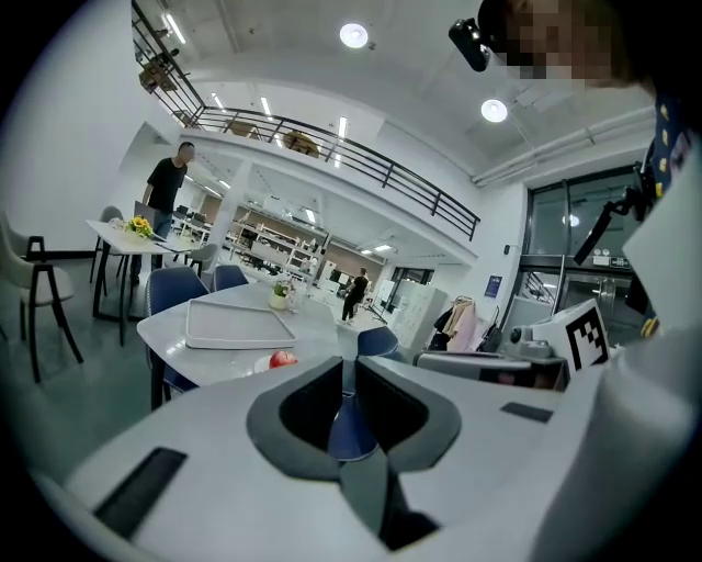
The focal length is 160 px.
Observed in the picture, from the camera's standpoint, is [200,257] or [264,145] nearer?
[200,257]

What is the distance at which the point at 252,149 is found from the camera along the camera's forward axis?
95.51 inches

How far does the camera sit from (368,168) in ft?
10.009

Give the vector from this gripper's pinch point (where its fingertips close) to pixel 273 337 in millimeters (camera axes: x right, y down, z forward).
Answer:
(-302, 172, 475)

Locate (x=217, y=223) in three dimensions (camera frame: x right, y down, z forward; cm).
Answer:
(-246.5, -103.2, 252.1)

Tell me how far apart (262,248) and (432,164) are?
14.009 ft

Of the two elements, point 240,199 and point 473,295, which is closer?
point 240,199

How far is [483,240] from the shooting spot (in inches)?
130.80

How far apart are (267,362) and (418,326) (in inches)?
162.99

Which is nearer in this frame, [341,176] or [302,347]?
[302,347]

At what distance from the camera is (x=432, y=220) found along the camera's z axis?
3.174 metres

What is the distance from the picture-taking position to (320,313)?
3.816 ft

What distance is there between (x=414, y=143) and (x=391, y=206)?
2.048 m

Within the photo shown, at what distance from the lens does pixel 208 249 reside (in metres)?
1.589

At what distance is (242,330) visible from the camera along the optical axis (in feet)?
1.731

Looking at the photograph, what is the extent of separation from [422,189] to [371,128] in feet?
6.555

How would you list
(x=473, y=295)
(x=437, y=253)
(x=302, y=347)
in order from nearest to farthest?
(x=302, y=347), (x=473, y=295), (x=437, y=253)

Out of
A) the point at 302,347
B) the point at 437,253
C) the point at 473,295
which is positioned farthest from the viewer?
the point at 437,253

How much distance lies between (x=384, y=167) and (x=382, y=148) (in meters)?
0.612

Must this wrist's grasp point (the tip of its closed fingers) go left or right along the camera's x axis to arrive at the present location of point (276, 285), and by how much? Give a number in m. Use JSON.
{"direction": "left", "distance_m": 0.423}

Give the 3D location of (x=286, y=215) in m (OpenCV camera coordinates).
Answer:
(-1.207, -1.201, 2.930)

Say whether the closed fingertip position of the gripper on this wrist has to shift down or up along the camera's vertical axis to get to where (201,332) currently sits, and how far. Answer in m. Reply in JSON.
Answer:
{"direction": "down", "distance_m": 0.112}

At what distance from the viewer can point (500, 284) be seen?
2.612m

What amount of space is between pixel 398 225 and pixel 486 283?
2264mm

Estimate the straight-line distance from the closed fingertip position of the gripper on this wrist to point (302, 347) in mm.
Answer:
606

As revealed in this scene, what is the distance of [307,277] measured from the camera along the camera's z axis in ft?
10.113

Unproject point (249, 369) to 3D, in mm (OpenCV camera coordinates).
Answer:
(-279, 251, 384)
